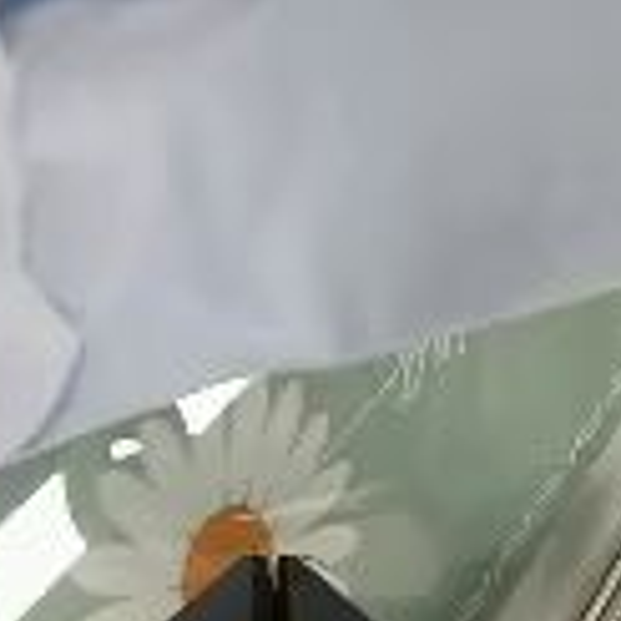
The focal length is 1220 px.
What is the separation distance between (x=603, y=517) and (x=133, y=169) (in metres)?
0.32

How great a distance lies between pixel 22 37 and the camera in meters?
0.28

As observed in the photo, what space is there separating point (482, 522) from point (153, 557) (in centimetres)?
17.4

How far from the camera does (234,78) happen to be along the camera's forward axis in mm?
337

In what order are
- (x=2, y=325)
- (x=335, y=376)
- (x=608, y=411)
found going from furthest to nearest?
1. (x=608, y=411)
2. (x=335, y=376)
3. (x=2, y=325)

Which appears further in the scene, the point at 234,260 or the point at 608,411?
the point at 608,411

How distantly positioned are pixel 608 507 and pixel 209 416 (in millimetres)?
269

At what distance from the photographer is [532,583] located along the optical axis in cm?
50.2

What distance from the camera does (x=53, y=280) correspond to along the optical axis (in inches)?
11.71

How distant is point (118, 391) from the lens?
31.5cm

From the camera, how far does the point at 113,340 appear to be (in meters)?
0.31

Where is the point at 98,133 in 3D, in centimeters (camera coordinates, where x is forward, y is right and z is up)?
(30.5, -5.3, 4.4)

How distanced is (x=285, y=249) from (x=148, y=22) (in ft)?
0.24

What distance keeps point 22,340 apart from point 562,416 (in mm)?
283

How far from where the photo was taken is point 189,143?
0.33 m

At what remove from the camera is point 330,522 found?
392 millimetres

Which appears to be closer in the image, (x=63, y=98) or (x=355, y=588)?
(x=63, y=98)

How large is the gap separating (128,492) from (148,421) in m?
0.02

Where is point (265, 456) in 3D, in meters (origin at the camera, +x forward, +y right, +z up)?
(0.365, -0.014, -0.044)

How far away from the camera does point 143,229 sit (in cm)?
31.7

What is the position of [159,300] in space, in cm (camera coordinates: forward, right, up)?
(32.2, -4.0, 0.3)

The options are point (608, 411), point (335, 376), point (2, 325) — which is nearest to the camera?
point (2, 325)

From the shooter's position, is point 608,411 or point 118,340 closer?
point 118,340
